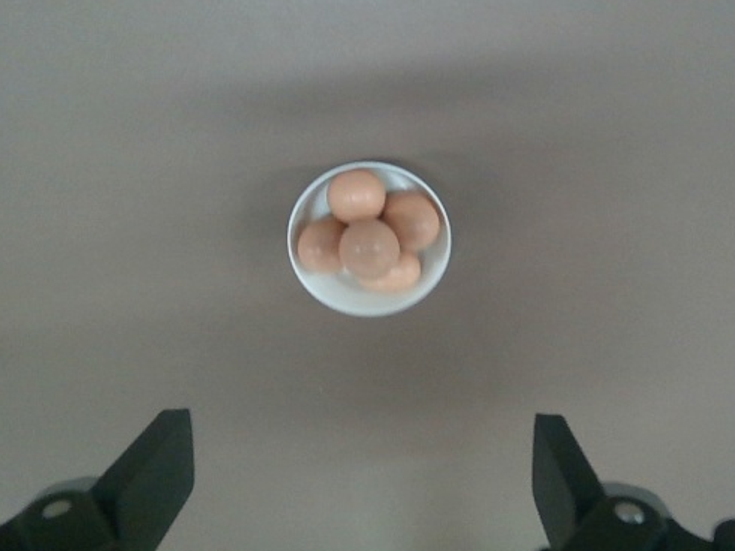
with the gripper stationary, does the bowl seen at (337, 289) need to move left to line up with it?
no

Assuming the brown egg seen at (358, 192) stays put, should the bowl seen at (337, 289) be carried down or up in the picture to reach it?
up

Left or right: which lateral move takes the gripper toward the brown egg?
left

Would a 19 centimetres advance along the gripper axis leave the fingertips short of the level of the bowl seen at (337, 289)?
yes

